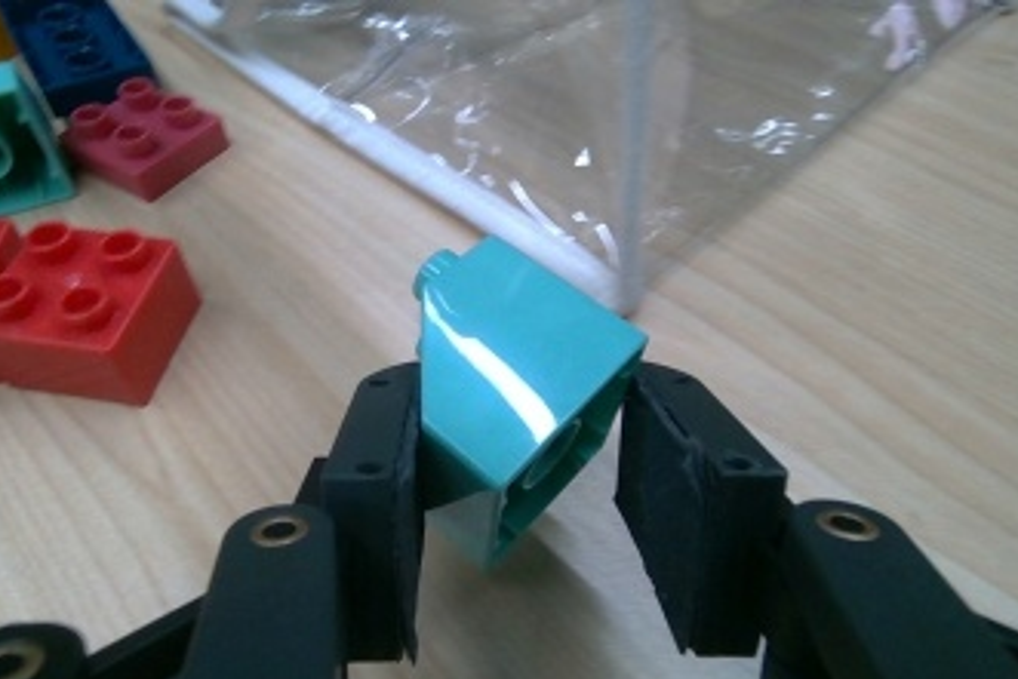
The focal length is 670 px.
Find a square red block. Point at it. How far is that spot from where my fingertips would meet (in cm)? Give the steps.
Where the fingertips would meet: at (522, 408), depth ≈ 11.2 cm
Square red block: at (78, 317), depth ≈ 12.4 cm
Forward = object depth - fingertip depth = 12.4 - 11.2 = 1.2 cm
Right of the fingertips ≈ -8.2 cm
Down from the fingertips ≈ -1.6 cm
Straight-line distance = √(forward² + right² + down²) = √(1.2² + (-8.2)² + (-1.6)²) = 8.4 cm
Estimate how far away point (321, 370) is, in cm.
14.6
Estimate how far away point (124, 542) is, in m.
0.12
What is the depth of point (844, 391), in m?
0.15
